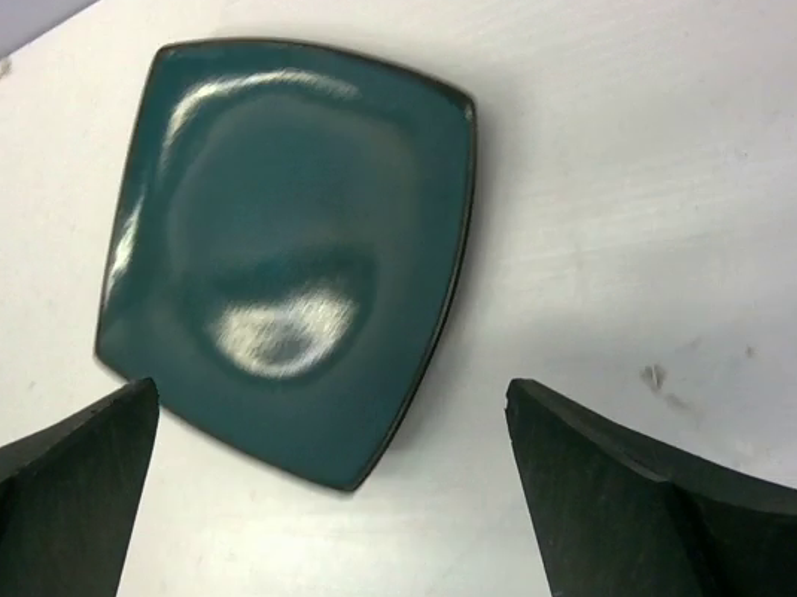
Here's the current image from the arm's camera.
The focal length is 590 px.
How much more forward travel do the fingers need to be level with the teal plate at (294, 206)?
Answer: ~12.3 centimetres
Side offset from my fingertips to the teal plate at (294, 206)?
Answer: left by 1.6 centimetres
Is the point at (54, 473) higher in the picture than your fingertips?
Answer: no
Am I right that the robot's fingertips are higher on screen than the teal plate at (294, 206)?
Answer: no
